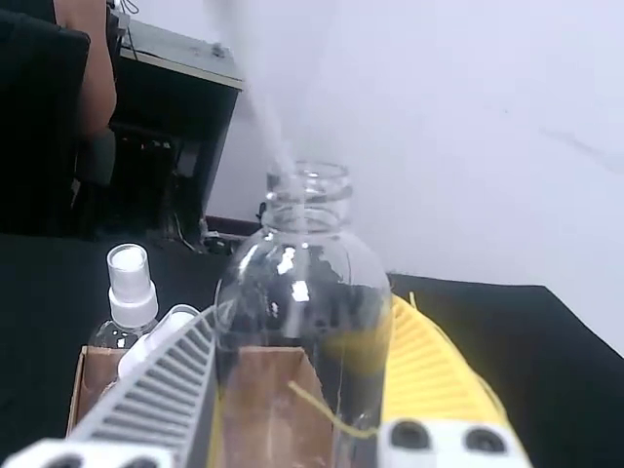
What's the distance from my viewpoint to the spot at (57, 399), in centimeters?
Around 30.7 cm
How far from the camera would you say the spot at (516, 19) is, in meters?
Around 0.905 m
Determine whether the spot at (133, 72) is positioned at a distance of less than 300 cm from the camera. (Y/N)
Y
